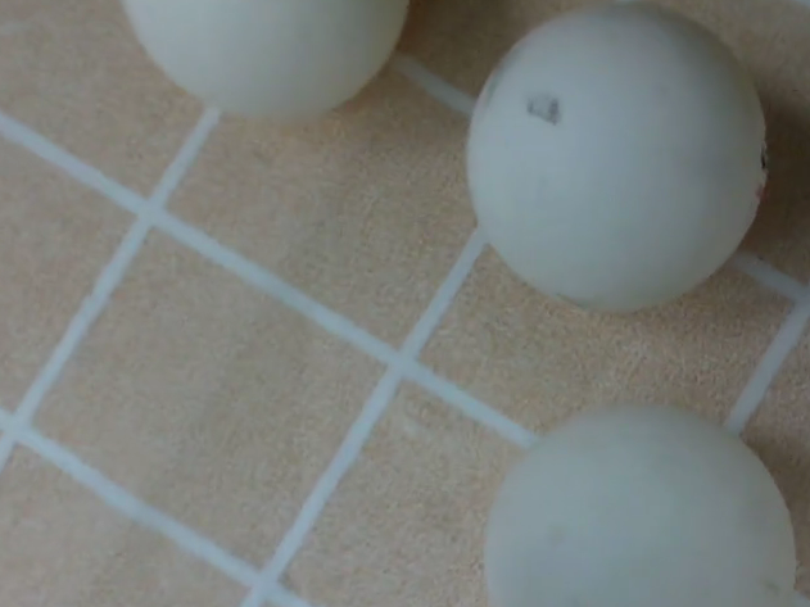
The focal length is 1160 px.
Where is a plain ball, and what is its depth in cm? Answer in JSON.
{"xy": [642, 565], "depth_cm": 13.5}
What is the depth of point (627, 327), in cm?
17.5
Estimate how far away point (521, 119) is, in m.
0.143
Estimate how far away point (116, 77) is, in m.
0.187
